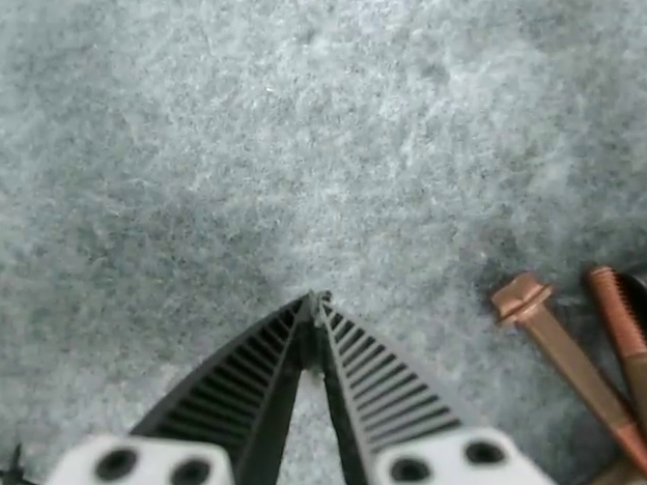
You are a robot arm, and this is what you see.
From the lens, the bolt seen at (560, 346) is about 14.5 cm away.
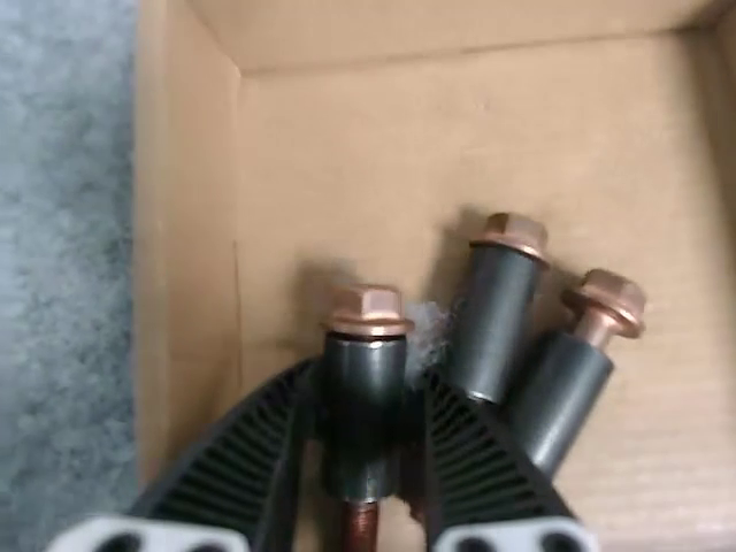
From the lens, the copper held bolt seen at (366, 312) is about 10.8 cm away.
